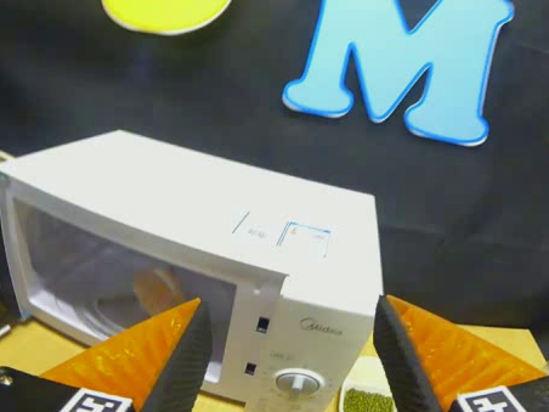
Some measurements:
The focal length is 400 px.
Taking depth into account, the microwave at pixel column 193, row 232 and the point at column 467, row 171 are 42.6 cm apart.
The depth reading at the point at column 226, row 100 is 56.9 cm.
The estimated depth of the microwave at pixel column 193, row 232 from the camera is 32.5 cm.
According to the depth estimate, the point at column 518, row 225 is 54.3 cm from the camera.
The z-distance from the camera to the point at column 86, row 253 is 52.1 cm.
